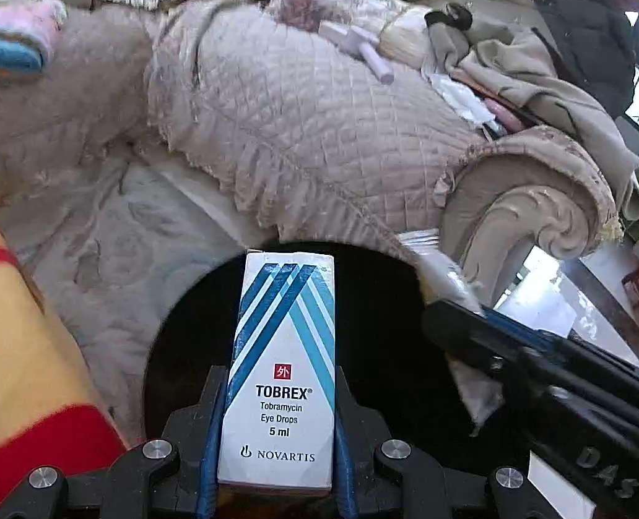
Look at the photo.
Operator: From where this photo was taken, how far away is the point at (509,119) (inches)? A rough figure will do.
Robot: approx. 28 in
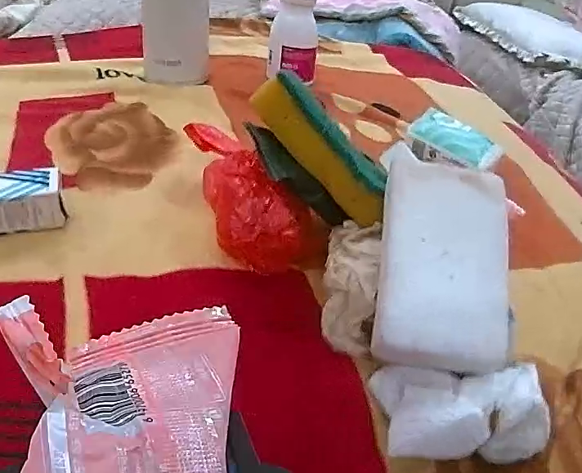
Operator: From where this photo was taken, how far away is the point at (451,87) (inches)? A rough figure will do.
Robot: approx. 24 in
